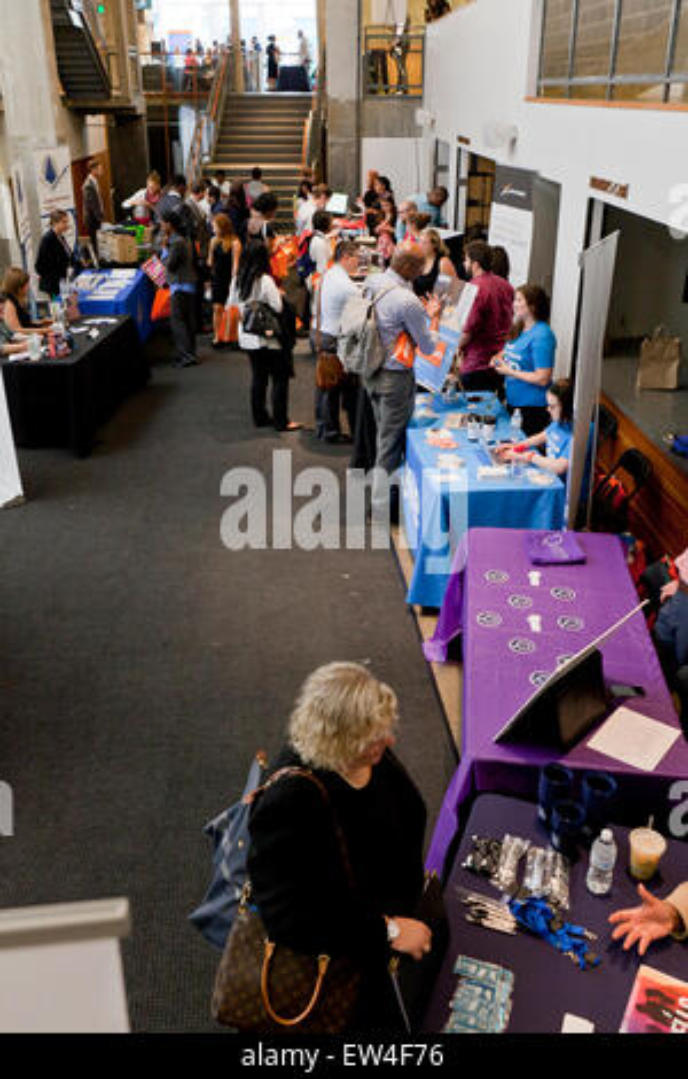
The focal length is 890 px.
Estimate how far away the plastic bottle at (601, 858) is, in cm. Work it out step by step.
Edges: (607, 828), (596, 896)
Physical size ≈ 16.5 cm
Apparent size = √((607 - 596)² + (896 - 828)²) = 69 px
Distance from the camera = focal length × physical size / apparent size = 890 × 16.5 / 69 = 212.8 cm
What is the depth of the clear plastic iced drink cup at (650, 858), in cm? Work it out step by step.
Edges: (646, 827), (646, 882)
Physical size ≈ 13.2 cm
Apparent size = 882 - 827 = 55 px
Distance from the camera = focal length × physical size / apparent size = 890 × 13.2 / 55 = 213.6 cm
